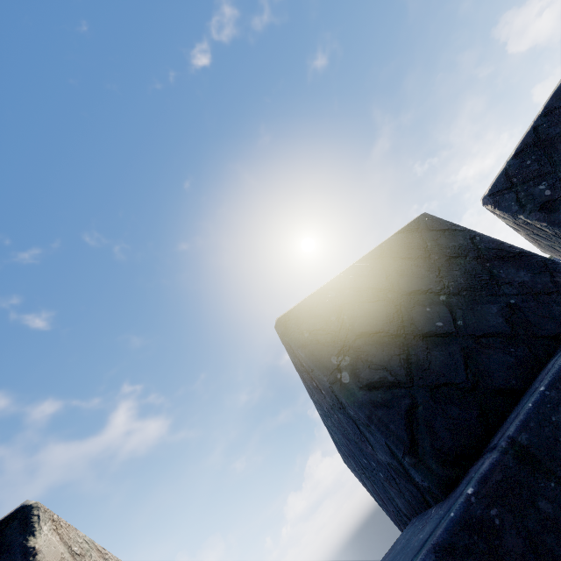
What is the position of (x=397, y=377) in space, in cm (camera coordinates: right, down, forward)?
(50, 41, 119)

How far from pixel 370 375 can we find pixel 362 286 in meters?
0.52

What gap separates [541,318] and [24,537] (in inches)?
88.5

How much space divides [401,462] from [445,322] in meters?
0.65

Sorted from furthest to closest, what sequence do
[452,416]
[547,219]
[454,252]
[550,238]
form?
[550,238] → [547,219] → [454,252] → [452,416]

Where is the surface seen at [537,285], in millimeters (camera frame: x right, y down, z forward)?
(1275, 24, 1390)

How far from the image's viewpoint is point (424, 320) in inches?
53.3

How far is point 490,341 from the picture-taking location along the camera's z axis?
123cm

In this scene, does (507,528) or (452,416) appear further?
(452,416)

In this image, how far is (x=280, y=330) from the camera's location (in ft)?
4.89

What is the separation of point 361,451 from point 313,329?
26.8 inches

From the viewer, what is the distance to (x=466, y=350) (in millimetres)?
1220

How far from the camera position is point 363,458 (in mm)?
1480

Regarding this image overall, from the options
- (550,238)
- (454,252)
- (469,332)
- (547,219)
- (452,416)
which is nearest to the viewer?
(452,416)

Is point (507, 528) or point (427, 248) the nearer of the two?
point (507, 528)

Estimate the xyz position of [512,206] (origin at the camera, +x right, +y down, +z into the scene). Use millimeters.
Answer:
(2003, -640, 2424)

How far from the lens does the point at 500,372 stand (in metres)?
1.13

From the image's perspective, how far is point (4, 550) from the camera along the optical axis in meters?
0.99

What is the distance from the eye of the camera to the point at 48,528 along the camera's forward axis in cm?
108

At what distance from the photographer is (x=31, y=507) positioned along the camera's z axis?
109 centimetres

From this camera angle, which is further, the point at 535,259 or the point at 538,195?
the point at 538,195

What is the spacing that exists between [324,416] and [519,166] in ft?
8.69

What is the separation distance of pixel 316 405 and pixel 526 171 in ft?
8.57
